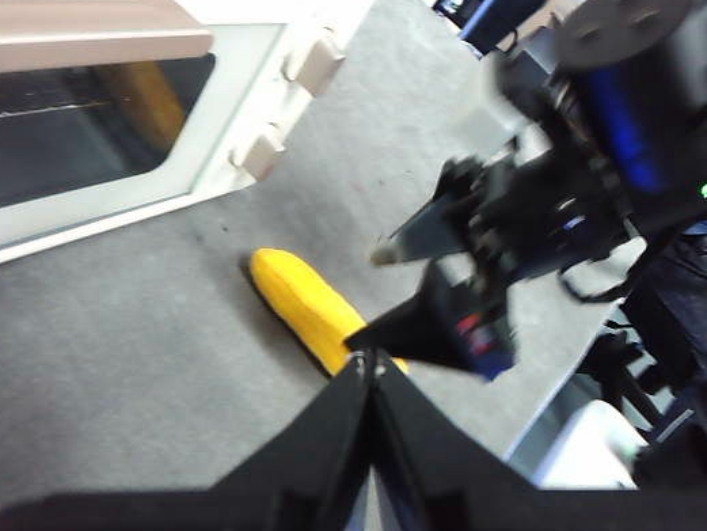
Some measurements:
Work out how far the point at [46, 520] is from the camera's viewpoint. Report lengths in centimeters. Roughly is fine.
Approximately 6 centimeters.
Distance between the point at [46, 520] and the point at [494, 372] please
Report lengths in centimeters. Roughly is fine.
Close to 29 centimeters.
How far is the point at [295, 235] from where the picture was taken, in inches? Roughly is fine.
Estimated at 19 inches.
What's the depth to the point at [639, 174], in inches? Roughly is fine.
The camera is 10 inches from the point at [639, 174].
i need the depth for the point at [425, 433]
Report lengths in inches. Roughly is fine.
The point at [425, 433] sits about 4 inches away.
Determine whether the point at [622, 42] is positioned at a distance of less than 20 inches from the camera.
Yes
